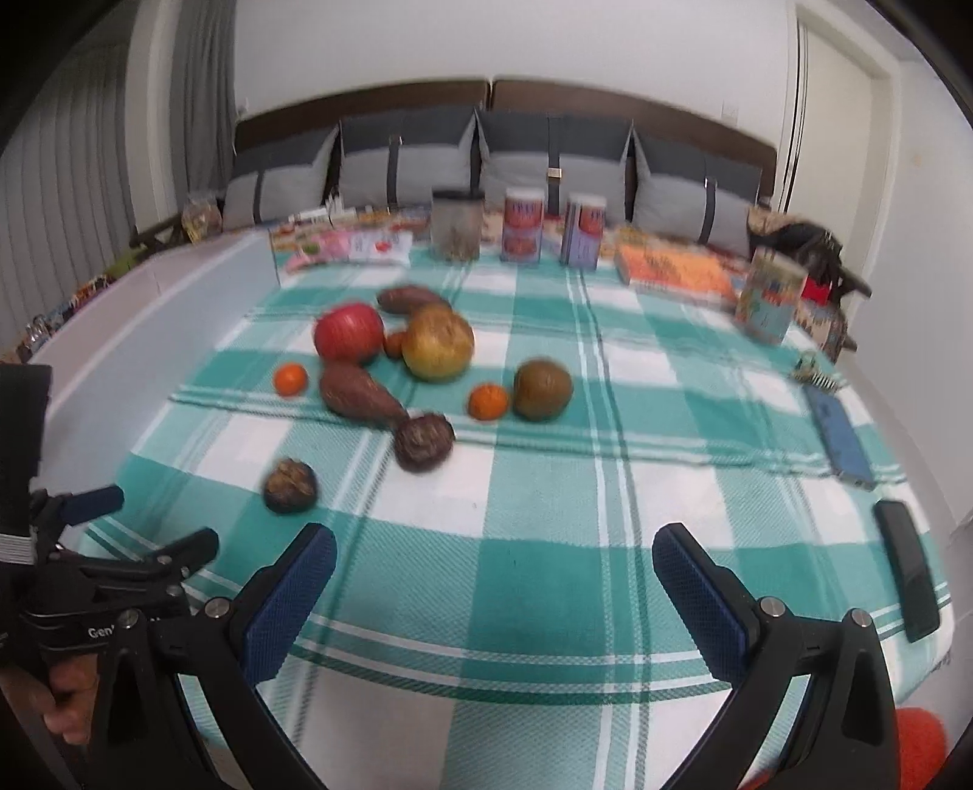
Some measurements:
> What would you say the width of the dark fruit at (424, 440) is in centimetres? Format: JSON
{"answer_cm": 4.3}
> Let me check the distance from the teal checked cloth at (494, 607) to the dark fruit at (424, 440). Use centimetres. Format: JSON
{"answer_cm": 11.9}
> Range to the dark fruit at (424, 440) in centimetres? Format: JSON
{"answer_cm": 25.1}
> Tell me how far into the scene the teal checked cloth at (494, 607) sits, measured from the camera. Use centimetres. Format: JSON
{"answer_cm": 18.7}
